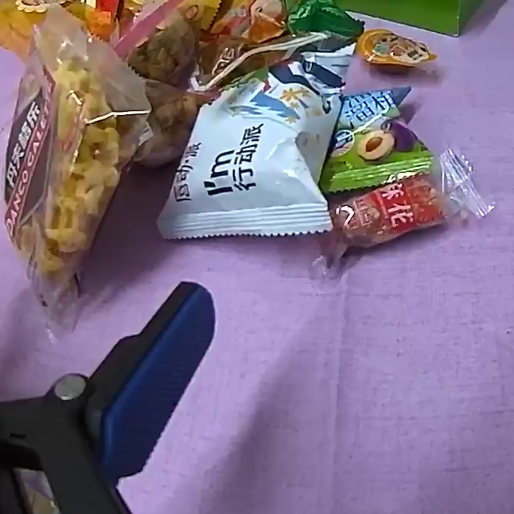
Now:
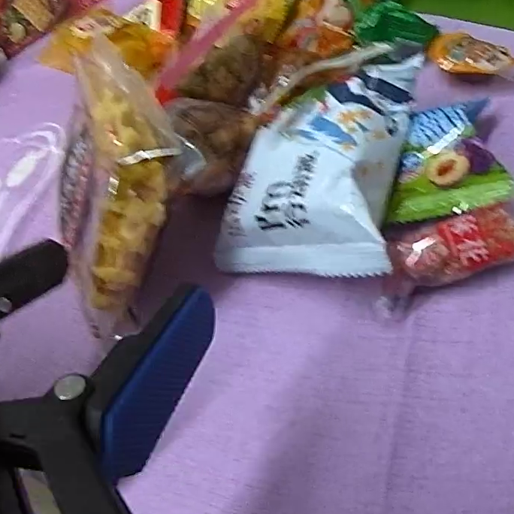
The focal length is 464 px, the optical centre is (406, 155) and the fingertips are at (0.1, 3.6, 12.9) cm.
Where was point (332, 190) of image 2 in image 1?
[278, 157]
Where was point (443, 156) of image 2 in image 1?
[372, 134]
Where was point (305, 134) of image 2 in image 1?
[249, 109]
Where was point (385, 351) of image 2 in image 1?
[325, 304]
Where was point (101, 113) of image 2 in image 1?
[61, 78]
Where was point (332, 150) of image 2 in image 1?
[276, 122]
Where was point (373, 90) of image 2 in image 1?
[310, 73]
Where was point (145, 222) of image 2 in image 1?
[102, 184]
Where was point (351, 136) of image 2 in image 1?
[293, 110]
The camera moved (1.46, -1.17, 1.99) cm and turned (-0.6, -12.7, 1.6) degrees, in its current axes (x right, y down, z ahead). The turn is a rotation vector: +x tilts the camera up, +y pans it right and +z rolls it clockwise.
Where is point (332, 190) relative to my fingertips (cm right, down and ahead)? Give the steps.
In image 1: (278, 157)
Lens distortion: small
With the camera's turn undone = (278, 157) rotated by (0.6, 12.7, -1.6) degrees = (384, 154)
Shift in x = 384 − 332 = 52 px
Pixels from centre = 384 − 406 = -22 px
Depth = (focal length × move right − pixels from centre × move ahead) ÷ shift = (464 × 1.46 − (-22) × 1.99) ÷ 52 = (677.44 − (-43.78)) ÷ 52 = 721.22 ÷ 52 = 13.9 cm
Right of the camera = (x − centre x) × depth ÷ focal length = (332 − 406) × 13.9 ÷ 464 = -2.2 cm
Down from the camera = (y − centre y) × depth ÷ focal length = (190 − 155) × 13.9 ÷ 464 = 1.0 cm
From the fingertips = (right, down, depth) − fingertips = (-2.2, 1.0, 13.9) − (0.1, 3.6, 12.9) = (-2.3, -2.6, 1.0) cm
Between the fingers? no
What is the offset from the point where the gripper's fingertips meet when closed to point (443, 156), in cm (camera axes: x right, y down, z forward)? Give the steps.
In image 1: (372, 134)
Lens distortion: small
With the camera's turn undone = (372, 134) rotated by (0.6, 12.7, -1.6) degrees = (475, 128)
Shift in x = 475 − 443 = 32 px
Pixels from centre = 475 − 406 = 69 px
Depth = (focal length × move right − pixels from centre × move ahead) ÷ shift = (464 × 1.46 − 69 × 1.99) ÷ 32 = (677.44 − 137.31) ÷ 32 = 540.13 ÷ 32 = 16.9 cm
Right of the camera = (x − centre x) × depth ÷ focal length = (443 − 406) × 16.9 ÷ 464 = 1.3 cm
Down from the camera = (y − centre y) × depth ÷ focal length = (156 − 155) × 16.9 ÷ 464 = 0.0 cm
From the fingertips = (right, down, depth) − fingertips = (1.3, 0.0, 16.9) − (0.1, 3.6, 12.9) = (1.2, -3.6, 4.0) cm
Between the fingers? no
